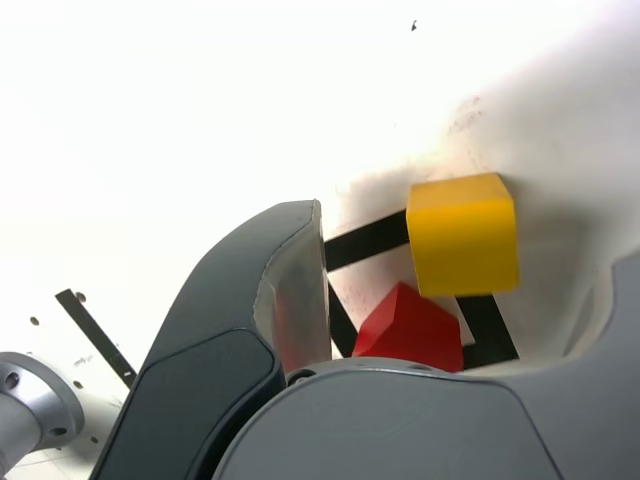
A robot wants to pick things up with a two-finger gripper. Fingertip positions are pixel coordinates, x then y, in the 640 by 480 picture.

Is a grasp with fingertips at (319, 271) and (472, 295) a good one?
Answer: No

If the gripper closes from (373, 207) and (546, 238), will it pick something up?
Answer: Yes

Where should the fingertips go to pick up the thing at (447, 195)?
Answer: [[391, 233], [531, 215]]

